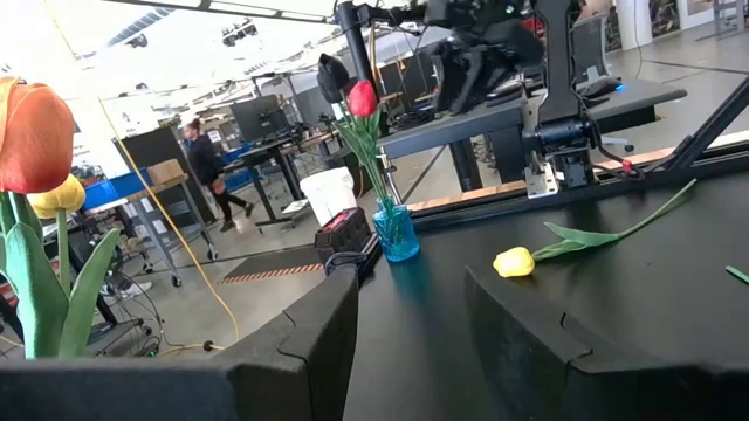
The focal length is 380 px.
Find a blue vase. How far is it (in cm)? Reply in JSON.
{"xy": [393, 226], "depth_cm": 63.8}
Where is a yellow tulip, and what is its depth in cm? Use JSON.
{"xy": [513, 262], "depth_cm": 47.9}
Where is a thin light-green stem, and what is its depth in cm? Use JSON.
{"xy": [63, 256], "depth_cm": 23.2}
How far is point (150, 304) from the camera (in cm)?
328.9
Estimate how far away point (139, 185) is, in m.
3.634
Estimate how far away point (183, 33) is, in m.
4.831
